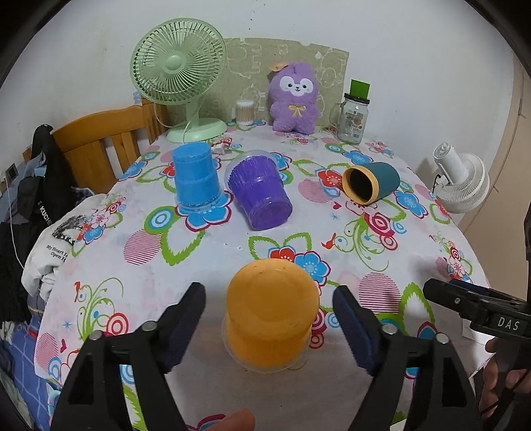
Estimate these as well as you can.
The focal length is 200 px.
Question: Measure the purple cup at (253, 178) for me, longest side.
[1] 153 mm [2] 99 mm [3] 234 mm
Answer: 2

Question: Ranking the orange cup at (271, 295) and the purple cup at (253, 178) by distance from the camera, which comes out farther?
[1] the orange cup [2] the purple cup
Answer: 2

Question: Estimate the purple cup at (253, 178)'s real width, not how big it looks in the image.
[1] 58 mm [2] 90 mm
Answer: 1

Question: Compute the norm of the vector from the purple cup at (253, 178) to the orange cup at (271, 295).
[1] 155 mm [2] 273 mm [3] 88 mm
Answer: 1

